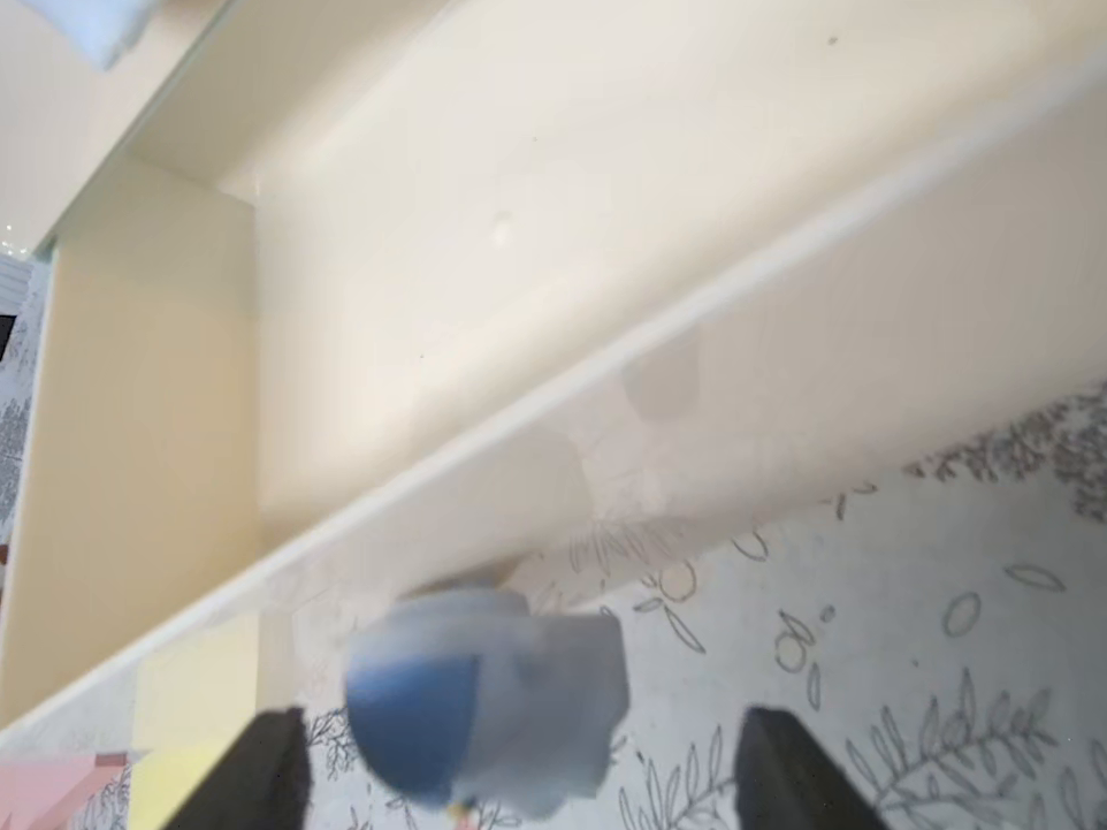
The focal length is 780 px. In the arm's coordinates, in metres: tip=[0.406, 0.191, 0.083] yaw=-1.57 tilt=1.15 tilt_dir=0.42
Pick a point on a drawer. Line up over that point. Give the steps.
Drawer: pixel (742, 107)
Where the gripper would land: (526, 754)
Offset right in the picture ≈ 0.038 m
Offset up in the picture ≈ 0.079 m
Picture right, in the arm's axes = (cos(yaw), sin(yaw)) = (cos(-1.57), sin(-1.57)) = (0.001, -1.000)
Picture up, in the arm's axes = (-sin(yaw), cos(yaw)) = (1.000, 0.001)
Move = offset right × picture right + offset up × picture up = 0.038 × (0.001, -1.000) + 0.079 × (1.000, 0.001) = (0.079, -0.038) m
New position = tip + move = (0.406, 0.191) + (0.079, -0.038) = (0.485, 0.153) m
Distance to move = √(0.079² + (-0.038)²) = 0.088 m
Lined up already (within 0.02 m)? 0.088 ≥ 0.02, so no
